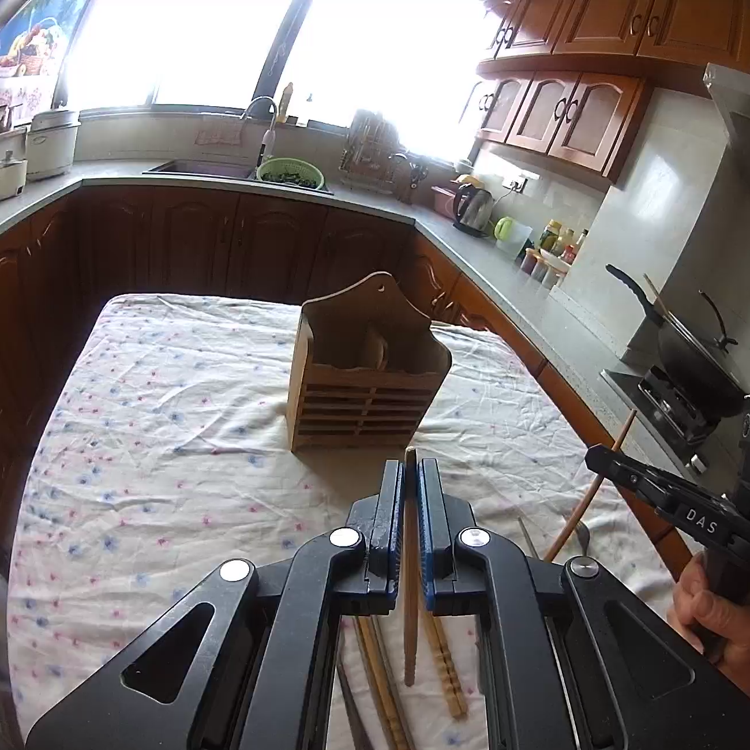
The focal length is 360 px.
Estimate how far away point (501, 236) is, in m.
1.360
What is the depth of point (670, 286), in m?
0.750
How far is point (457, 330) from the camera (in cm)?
72.9
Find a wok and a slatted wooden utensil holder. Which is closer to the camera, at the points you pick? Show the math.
Wok: at (694, 360), depth ~ 56.9 cm
Slatted wooden utensil holder: at (370, 368), depth ~ 34.7 cm
Comparison: 34.7 < 56.9
Closer: slatted wooden utensil holder
